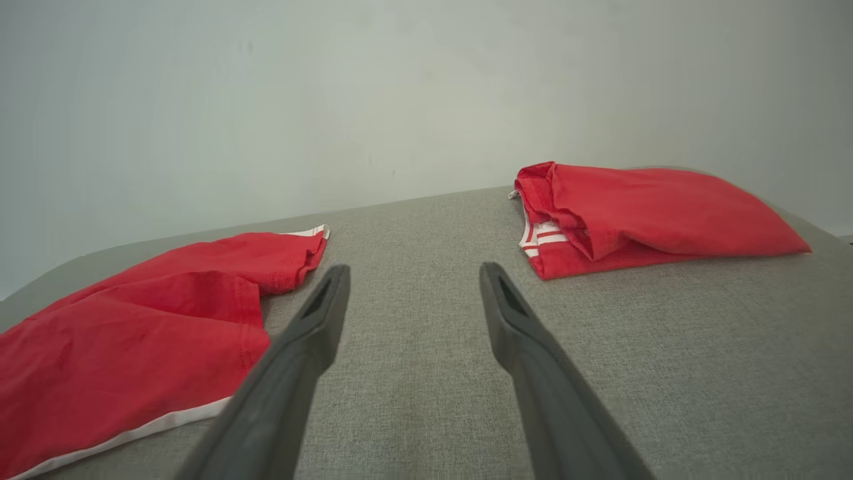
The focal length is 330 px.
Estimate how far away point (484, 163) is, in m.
0.556
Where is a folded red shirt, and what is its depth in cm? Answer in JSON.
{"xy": [653, 213], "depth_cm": 25.4}
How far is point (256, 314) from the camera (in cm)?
25.0
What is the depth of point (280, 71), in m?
0.496
